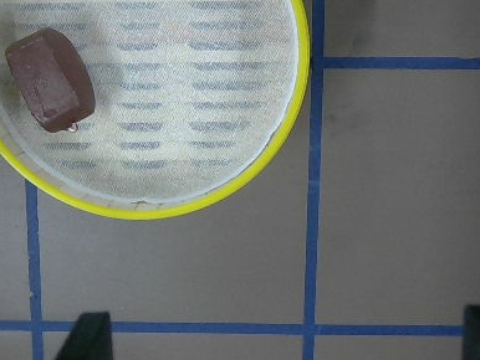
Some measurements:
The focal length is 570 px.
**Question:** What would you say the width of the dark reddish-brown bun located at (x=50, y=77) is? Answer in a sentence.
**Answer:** The true width of the dark reddish-brown bun located at (x=50, y=77) is 4.5 cm.

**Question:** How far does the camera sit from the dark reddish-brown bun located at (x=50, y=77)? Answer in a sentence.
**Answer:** Seen from the camera, the dark reddish-brown bun located at (x=50, y=77) lies at a depth of 35.7 cm.

